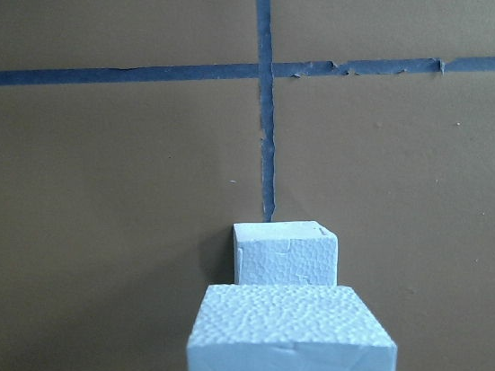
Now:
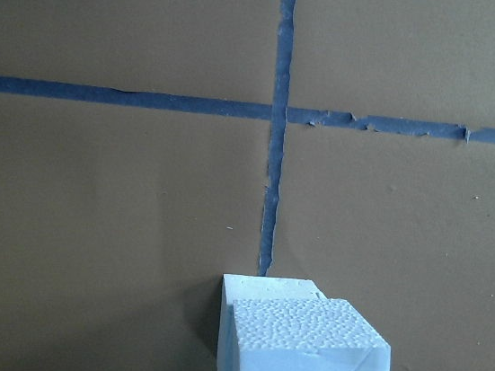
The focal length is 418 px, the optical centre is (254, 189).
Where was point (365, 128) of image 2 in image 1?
[346, 73]
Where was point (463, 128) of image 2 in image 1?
[437, 61]
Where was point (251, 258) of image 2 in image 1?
[256, 206]
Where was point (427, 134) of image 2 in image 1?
[404, 71]
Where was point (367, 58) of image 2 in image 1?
[340, 8]
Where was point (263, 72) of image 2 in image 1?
[245, 34]
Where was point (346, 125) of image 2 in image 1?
[328, 72]
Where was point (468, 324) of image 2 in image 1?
[465, 243]
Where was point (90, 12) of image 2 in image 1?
[82, 0]
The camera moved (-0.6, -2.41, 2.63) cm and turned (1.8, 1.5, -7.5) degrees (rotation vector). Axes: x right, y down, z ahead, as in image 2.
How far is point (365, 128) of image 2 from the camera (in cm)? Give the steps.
Same point in image 1: (346, 73)
Lens distortion: small
Without the rotation = (346, 73) rotated by (-1.8, -1.5, 7.5) degrees = (347, 100)
Parallax in y = 100 - 128 = -28 px
Pixels from centre = 100 - 189 = -89 px
Depth = (focal length * move down - pixels from centre * move ahead) / parallax = (418 * (-2.41) - (-89) * 2.63) / (-28) = (-1007.38 - (-234.07)) / (-28) = -773.31 / (-28) = 27.6 cm
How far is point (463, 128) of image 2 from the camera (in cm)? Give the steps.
Same point in image 1: (437, 61)
Lens distortion: small
Without the rotation = (437, 61) rotated by (-1.8, -1.5, 7.5) degrees = (437, 100)
Parallax in y = 100 - 128 = -28 px
Pixels from centre = 100 - 189 = -89 px
Depth = (focal length * move down - pixels from centre * move ahead) / parallax = (418 * (-2.41) - (-89) * 2.63) / (-28) = (-1007.38 - (-234.07)) / (-28) = -773.31 / (-28) = 27.6 cm
